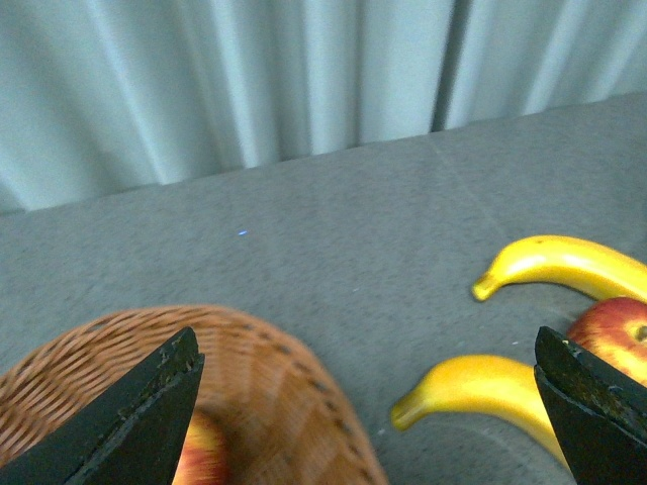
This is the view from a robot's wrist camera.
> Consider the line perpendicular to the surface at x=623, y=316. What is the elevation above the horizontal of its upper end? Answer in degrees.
82
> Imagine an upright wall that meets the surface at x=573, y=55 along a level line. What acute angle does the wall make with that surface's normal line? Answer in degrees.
89
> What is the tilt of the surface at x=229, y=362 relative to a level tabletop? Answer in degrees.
67
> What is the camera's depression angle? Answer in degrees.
47
